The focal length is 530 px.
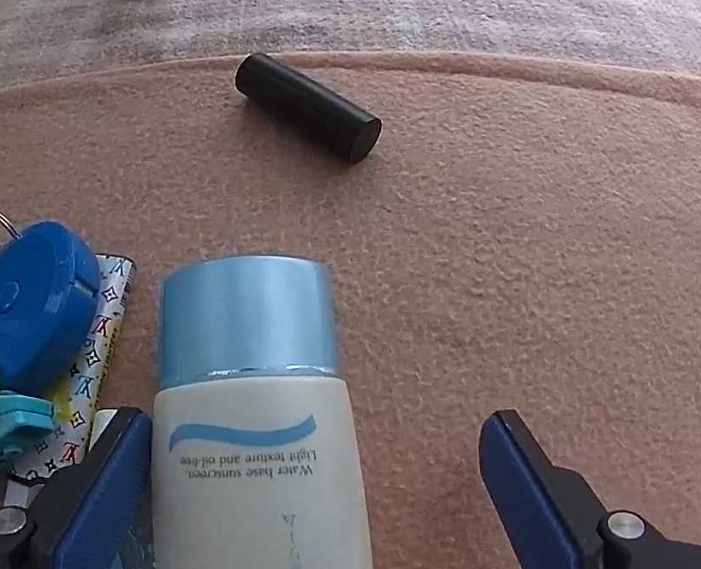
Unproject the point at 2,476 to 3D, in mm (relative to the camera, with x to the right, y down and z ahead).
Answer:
(-97, 55, 118)

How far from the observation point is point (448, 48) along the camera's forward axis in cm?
19.6

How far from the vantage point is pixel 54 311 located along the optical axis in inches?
4.47

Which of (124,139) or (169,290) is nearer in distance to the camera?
(169,290)

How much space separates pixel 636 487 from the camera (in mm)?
124

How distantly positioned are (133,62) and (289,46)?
6.5 cm

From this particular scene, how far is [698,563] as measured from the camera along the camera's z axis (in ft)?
0.20

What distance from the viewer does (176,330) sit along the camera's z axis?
4.60 inches

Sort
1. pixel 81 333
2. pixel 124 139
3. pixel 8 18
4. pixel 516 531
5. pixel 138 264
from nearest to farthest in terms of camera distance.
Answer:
1. pixel 516 531
2. pixel 81 333
3. pixel 138 264
4. pixel 124 139
5. pixel 8 18

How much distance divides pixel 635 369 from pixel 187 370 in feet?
0.41

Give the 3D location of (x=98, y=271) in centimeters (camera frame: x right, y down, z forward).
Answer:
(-6.6, -0.3, 12.8)

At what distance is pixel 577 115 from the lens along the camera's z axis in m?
0.18

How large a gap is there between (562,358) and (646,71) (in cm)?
14.6

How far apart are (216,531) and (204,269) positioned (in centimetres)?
6.0

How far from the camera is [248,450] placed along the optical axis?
0.10 metres

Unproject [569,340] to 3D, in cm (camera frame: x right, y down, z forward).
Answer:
(6.3, 1.6, 14.2)

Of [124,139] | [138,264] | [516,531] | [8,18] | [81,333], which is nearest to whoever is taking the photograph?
[516,531]

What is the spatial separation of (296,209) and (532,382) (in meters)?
0.09

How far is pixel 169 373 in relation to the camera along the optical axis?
0.370ft

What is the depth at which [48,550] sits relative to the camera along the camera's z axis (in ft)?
0.21

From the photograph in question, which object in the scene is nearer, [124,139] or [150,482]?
[150,482]

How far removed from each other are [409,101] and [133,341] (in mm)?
122

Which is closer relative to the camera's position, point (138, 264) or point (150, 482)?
point (150, 482)
